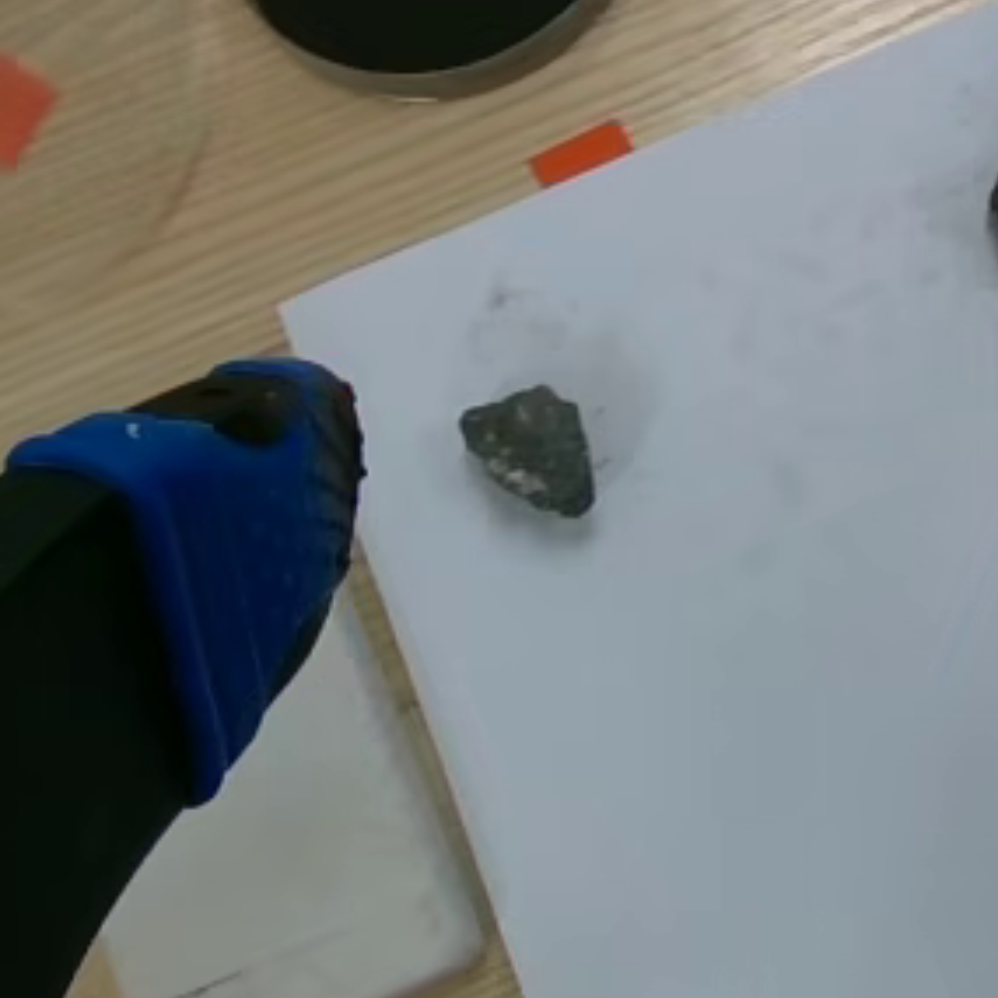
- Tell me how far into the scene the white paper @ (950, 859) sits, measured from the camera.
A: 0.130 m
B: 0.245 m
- B
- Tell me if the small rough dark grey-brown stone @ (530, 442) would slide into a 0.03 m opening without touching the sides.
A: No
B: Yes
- B
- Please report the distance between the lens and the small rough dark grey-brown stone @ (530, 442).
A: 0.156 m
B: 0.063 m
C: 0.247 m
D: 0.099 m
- C
